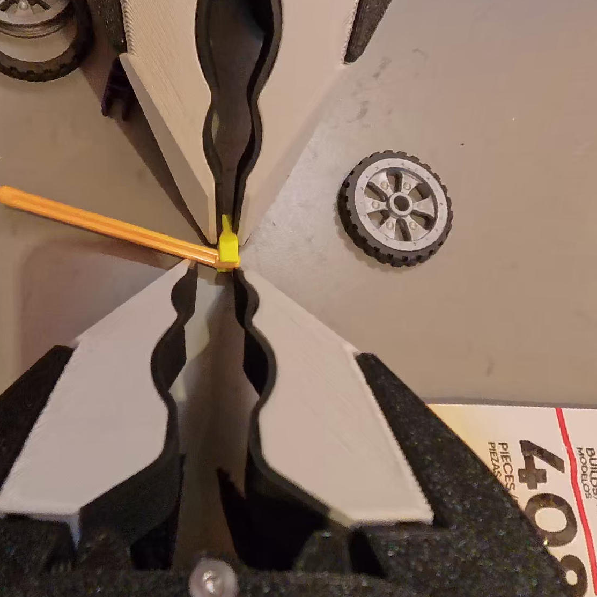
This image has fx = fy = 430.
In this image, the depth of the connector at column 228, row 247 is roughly 147 millimeters.
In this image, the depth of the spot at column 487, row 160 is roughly 207 millimeters.
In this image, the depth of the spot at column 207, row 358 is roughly 145 millimeters.
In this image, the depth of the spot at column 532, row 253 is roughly 202 millimeters.
